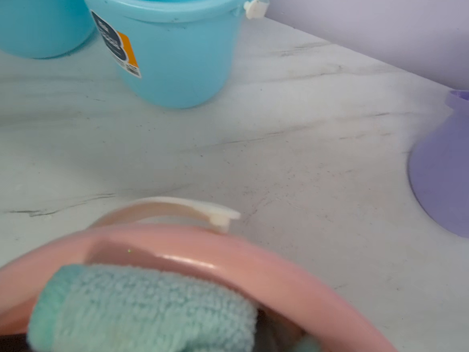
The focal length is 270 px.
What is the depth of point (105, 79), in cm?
41.1
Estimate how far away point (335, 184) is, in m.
0.398
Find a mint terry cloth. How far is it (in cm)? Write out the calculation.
Pixel: (151, 334)
Edges: (28, 341), (253, 341)
Apparent size = 253 - 28 = 225 px
True size: about 5.7 cm
Distance from the camera = focal length * true size / apparent size = 270 * 5.7 / 225 = 6.8 cm
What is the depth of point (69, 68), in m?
0.410
